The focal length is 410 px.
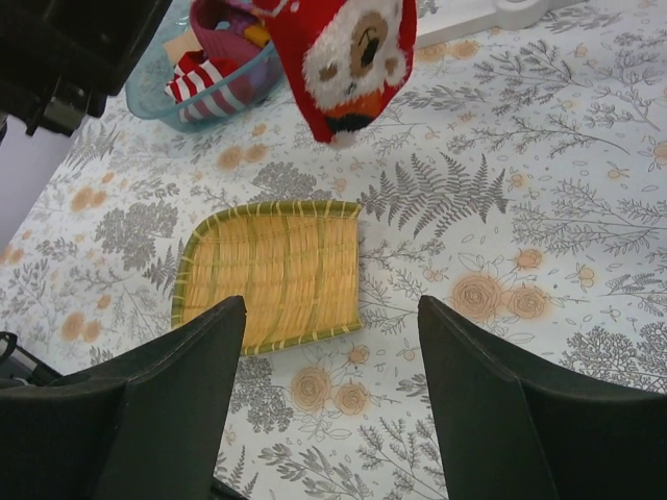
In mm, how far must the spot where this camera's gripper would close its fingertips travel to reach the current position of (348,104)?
96

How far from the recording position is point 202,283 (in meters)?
0.453

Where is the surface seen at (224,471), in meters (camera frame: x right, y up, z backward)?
(-0.102, -0.202, -0.378)

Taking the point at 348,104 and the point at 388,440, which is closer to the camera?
the point at 348,104

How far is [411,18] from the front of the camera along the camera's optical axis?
18.4 cm

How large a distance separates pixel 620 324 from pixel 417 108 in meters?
0.295

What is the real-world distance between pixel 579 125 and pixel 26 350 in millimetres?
716

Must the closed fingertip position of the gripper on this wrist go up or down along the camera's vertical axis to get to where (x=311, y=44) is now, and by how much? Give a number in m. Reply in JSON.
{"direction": "up", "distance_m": 0.102}

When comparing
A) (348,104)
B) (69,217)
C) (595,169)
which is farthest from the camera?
(69,217)

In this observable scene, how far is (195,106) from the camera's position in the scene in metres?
0.529

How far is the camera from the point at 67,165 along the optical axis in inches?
27.59

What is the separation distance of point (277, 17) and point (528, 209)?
0.980 ft

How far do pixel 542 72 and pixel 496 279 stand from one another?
0.234 meters

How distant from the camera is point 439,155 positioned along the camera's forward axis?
428 millimetres

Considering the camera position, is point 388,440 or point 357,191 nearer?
point 388,440

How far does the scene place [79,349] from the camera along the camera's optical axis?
511mm

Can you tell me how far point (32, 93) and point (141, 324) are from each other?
1.374 feet

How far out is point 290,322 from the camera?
0.391 m

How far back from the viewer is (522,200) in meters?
0.375

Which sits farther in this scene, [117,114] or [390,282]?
[117,114]

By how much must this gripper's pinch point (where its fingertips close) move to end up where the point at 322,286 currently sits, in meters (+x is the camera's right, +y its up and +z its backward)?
(-0.009, -0.012, -0.244)

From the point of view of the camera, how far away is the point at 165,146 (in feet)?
2.014

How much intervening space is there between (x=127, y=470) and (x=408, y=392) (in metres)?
0.304

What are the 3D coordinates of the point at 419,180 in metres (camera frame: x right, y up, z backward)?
(0.089, 0.077, -0.424)

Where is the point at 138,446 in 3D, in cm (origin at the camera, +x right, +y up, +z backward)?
(-3.4, -3.4, -7.1)

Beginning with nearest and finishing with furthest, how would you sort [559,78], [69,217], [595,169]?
[595,169] → [559,78] → [69,217]

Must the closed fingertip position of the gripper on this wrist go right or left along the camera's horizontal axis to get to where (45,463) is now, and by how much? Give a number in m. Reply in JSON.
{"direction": "left", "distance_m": 0.037}
